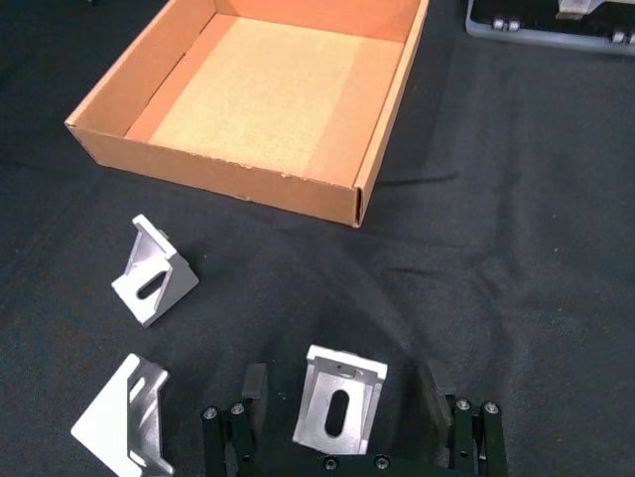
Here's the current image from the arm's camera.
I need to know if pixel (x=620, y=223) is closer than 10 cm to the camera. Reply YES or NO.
NO

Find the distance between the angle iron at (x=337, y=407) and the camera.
Around 19.6 cm

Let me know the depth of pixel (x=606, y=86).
Around 30.8 cm

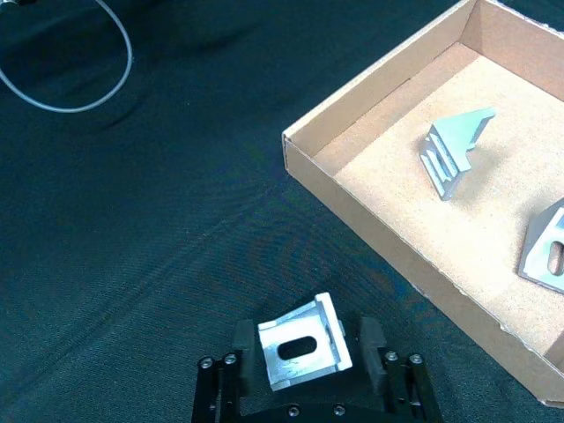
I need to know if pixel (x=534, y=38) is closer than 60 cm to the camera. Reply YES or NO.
YES

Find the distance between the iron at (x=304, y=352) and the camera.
Around 19.2 cm

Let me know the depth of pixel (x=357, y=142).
Around 25.3 cm

